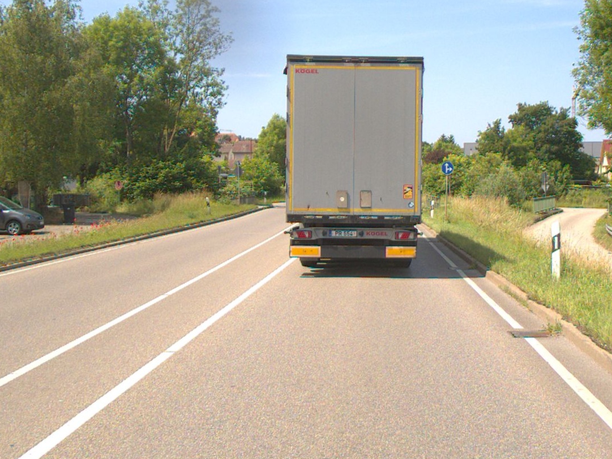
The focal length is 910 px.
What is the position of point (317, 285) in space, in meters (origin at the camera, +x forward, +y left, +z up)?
(16.17, -0.21, -0.94)

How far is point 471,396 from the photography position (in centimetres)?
712

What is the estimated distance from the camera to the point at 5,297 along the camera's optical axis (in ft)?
47.1

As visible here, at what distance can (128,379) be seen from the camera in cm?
786

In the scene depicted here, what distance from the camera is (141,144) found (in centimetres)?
7477

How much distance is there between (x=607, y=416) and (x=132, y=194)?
2402 inches

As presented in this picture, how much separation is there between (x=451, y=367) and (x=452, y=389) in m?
1.01

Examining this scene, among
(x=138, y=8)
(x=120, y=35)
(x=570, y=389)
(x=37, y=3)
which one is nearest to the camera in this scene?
(x=570, y=389)

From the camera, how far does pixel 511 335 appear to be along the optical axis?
10089 mm

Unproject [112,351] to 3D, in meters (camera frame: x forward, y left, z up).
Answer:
(9.27, 1.90, -1.14)

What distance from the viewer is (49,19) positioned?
51.2 m

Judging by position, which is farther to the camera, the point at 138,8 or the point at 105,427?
the point at 138,8

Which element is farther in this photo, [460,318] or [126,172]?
[126,172]

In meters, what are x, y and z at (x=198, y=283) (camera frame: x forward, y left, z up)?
(16.42, 1.88, -0.91)

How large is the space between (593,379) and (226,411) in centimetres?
315

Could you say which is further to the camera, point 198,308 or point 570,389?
point 198,308

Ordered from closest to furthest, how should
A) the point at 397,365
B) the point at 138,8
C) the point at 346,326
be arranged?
the point at 397,365
the point at 346,326
the point at 138,8

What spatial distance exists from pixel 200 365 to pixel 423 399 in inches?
91.3

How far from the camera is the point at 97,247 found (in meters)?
25.4

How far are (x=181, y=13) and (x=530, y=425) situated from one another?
67.7 m

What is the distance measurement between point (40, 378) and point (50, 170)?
147 feet

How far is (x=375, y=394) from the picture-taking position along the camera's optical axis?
7.18 meters

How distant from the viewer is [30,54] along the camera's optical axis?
5065 centimetres
